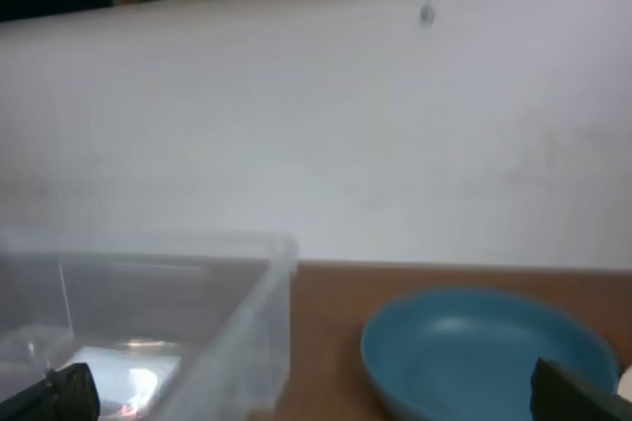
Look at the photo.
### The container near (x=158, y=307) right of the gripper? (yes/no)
No

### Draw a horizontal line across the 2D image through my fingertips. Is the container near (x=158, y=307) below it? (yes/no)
No.

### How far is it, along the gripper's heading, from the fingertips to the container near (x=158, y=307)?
About 30.9 centimetres along the axis.

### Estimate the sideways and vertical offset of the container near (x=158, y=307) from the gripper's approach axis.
Shift 15.7 centimetres left and 19.6 centimetres down.

